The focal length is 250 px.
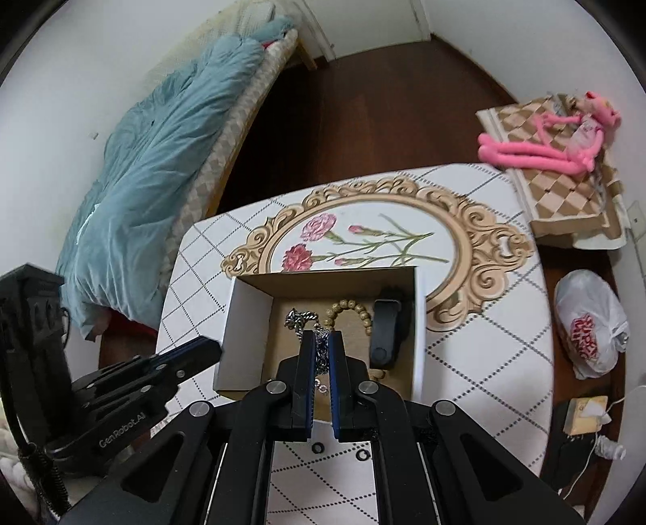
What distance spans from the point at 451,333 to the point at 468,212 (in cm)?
13.5

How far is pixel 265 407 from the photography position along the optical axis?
64 mm

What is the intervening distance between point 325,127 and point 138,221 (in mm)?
1061

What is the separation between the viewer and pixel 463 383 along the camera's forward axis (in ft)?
0.599

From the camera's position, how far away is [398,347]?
7.68 inches

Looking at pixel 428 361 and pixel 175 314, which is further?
pixel 175 314

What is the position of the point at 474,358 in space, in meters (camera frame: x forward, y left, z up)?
(0.187, -0.140, -0.076)

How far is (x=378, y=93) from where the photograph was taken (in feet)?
3.580

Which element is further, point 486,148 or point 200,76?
point 200,76

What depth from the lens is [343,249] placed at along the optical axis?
0.938 feet

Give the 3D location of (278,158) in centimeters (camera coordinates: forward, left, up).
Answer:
(116.1, 21.7, 59.0)

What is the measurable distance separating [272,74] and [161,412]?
123.3cm

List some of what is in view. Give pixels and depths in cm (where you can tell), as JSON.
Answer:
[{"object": "table", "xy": [484, 363], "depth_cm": 18.1}, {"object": "bead bracelet", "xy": [350, 306]}]

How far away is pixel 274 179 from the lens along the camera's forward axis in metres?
1.103

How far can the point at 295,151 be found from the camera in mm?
1132

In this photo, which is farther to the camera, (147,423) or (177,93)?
(177,93)

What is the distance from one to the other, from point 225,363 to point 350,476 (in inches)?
6.67

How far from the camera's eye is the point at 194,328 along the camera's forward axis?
34.1 cm
